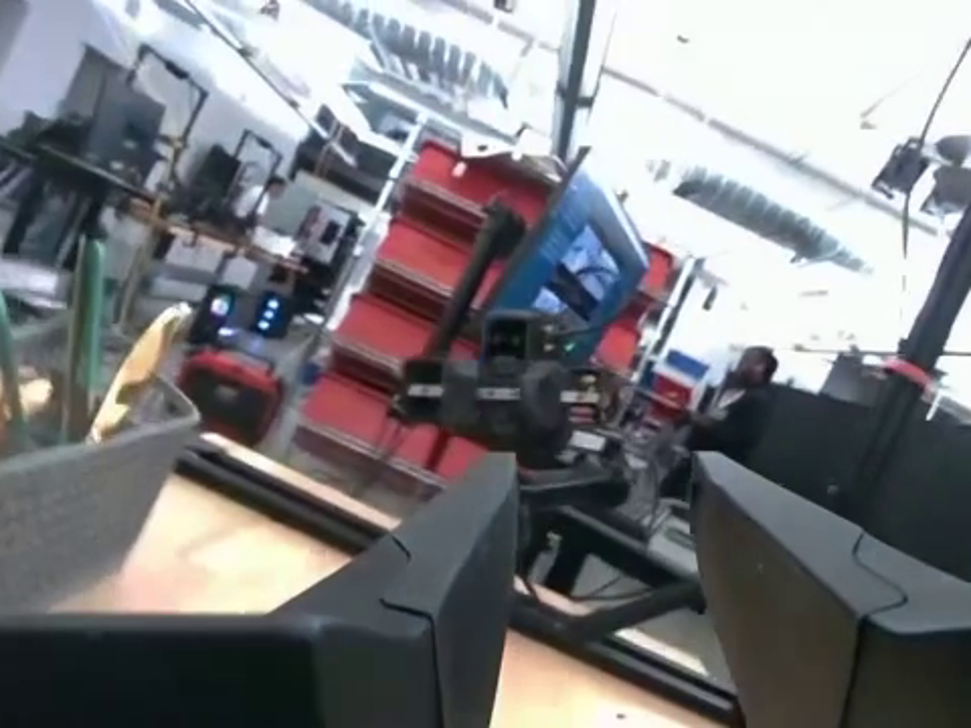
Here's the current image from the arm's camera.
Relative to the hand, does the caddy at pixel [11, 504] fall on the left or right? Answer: It's left for the caddy at pixel [11, 504].
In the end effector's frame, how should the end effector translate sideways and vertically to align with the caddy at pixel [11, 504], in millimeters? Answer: It's 300 millimeters to the left and 134 millimeters down.
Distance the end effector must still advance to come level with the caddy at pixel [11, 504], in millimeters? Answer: 209 millimeters or so.
